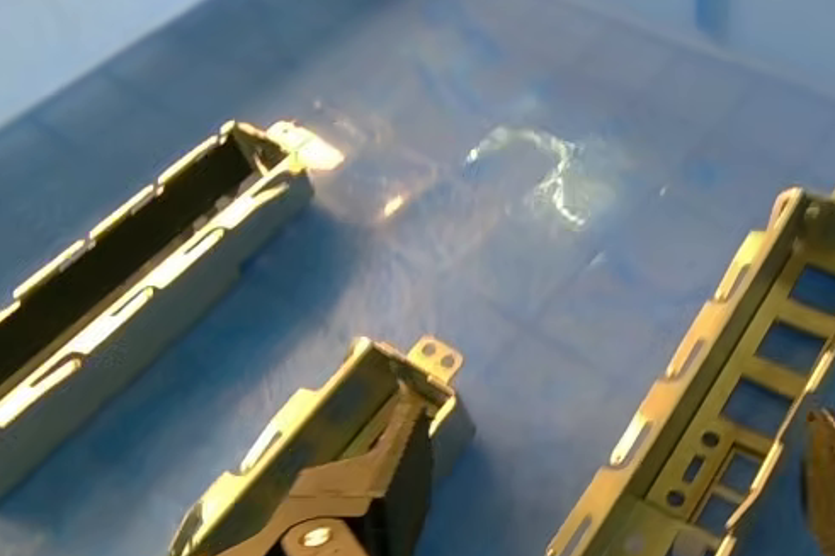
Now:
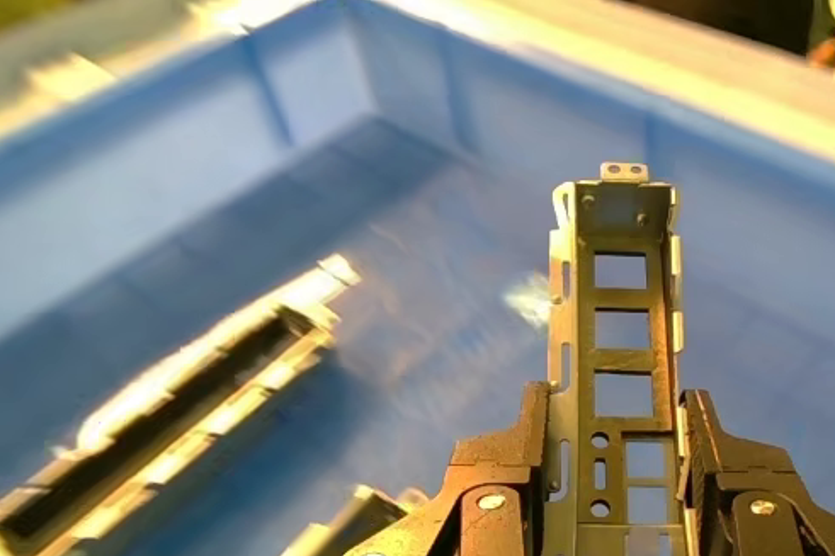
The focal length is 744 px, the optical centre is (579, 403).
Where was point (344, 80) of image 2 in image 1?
out of view
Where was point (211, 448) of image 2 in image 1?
[151, 304]
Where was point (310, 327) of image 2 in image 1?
[277, 155]
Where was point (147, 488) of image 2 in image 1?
[68, 359]
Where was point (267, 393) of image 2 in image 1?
[222, 233]
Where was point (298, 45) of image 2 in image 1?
out of view
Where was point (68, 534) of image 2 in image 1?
out of view
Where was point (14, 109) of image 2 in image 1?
out of view
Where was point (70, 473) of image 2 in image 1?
out of view
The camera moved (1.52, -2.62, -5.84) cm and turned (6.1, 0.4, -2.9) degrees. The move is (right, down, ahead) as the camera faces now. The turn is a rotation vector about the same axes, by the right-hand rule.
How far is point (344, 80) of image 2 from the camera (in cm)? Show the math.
Match in image 1: out of view, so can't triangulate
Estimated depth ≈ 38.4 cm
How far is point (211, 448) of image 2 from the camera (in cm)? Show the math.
Match in image 1: (151, 304)
Lens distortion: small
Without the rotation = (151, 304) rotated by (-6.1, -0.4, 2.9) degrees = (152, 362)
Disparity in y = 362 − 448 = -86 px
Pixels from centre = 362 − 403 = -41 px
Depth = (focal length × move down − pixels from centre × move ahead) / disparity = (744 × (-2.62) − (-41) × (-5.84)) / (-86) = (-1949.28 − 239.44) / (-86) = -2188.72 / (-86) = 25.5 cm
